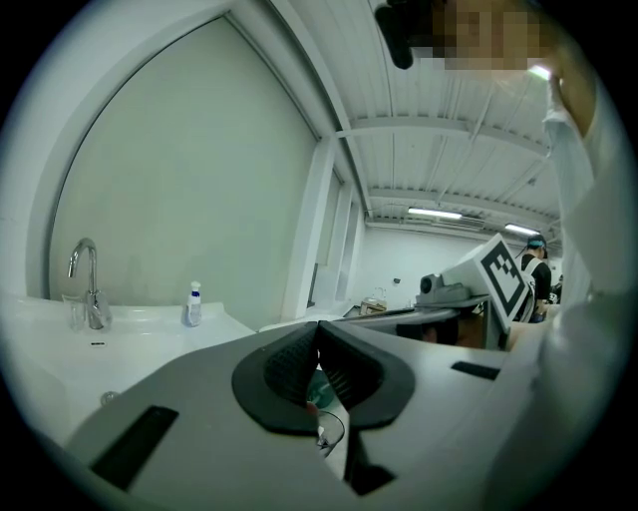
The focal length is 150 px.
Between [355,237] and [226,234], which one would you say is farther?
[355,237]

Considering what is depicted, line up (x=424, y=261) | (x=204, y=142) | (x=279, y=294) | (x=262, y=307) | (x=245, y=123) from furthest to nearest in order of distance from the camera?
1. (x=424, y=261)
2. (x=279, y=294)
3. (x=262, y=307)
4. (x=245, y=123)
5. (x=204, y=142)

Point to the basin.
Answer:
(61,345)

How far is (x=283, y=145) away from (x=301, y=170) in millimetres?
324

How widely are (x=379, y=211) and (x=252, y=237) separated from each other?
3462 mm

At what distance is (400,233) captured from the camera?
12.037 feet

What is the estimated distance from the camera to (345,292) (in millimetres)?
2872

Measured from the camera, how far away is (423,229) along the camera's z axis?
10.759 ft

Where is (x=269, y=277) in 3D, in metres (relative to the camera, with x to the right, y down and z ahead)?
(-0.367, 0.202, 1.144)

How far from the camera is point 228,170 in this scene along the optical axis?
701 mm

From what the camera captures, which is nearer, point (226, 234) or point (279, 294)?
point (226, 234)

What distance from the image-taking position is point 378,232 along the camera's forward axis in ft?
12.691

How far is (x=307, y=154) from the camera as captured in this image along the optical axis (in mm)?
1384

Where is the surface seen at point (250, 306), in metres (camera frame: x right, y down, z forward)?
(-0.466, 0.388, 0.985)

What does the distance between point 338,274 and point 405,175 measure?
2.038m

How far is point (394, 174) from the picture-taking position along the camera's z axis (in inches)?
88.58

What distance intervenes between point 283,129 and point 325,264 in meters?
1.746

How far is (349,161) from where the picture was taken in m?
2.072
